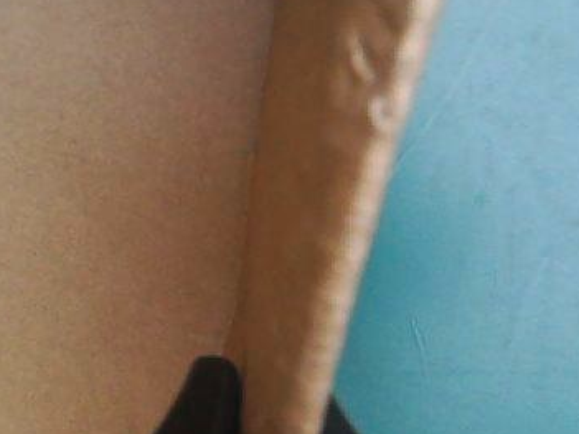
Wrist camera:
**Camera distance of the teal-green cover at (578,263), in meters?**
roughly 0.200 meters

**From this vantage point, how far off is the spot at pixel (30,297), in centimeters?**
roughly 20.2 centimeters

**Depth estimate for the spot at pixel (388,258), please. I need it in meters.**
roughly 0.201 meters

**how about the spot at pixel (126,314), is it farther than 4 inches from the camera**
yes

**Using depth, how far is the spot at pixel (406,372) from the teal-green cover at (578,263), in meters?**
roughly 0.049 meters

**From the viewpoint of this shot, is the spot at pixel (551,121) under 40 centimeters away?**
yes

